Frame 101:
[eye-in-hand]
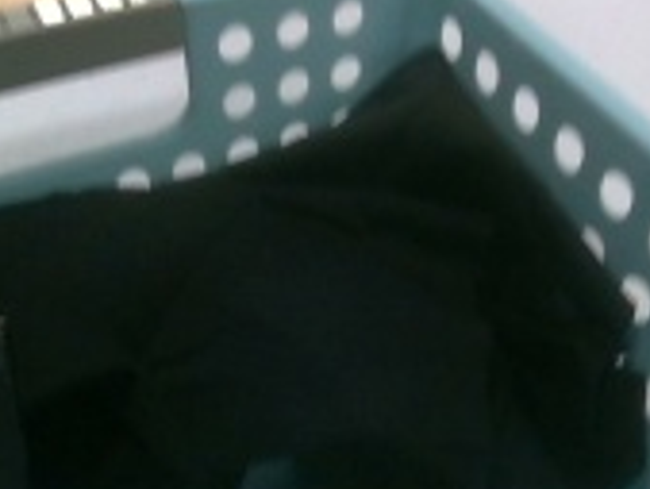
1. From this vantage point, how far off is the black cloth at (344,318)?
Depth: 6.7 in.
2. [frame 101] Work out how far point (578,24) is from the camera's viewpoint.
About 13.8 in from the camera.
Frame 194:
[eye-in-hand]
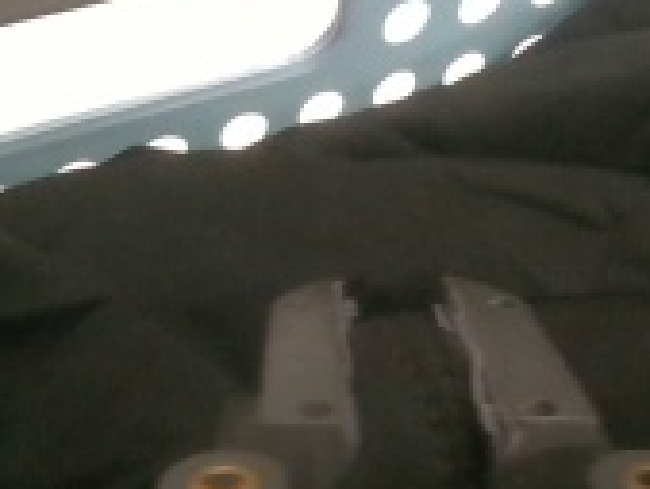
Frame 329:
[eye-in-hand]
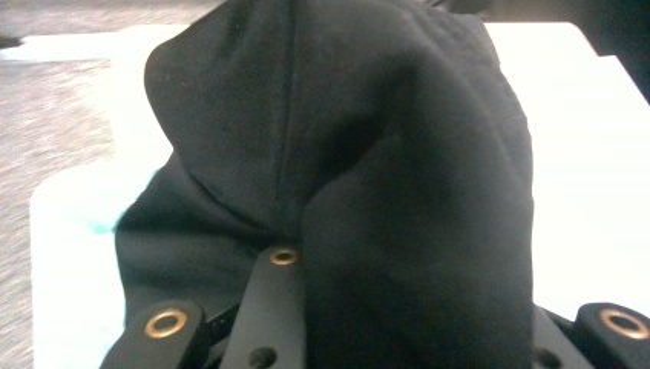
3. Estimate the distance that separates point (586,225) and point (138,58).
Looks like 23.0 in.
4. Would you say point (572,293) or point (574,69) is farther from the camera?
Point (574,69) is farther.
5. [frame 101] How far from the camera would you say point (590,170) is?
6.7 in from the camera.
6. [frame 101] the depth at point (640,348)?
I'd say 6.7 in.
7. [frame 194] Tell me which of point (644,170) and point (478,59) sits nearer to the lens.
Point (644,170) is nearer the lens.
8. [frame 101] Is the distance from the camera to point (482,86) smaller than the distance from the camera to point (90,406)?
No.
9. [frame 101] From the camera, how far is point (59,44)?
Somewhere near 7.0 in.
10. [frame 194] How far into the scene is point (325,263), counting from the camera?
Depth: 4.1 in.
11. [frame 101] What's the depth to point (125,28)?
Somewhere near 7.2 in.
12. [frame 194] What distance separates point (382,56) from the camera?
Looks like 5.8 in.
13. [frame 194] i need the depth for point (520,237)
4.2 in, roughly.
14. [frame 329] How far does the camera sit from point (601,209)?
Close to 17.8 in.
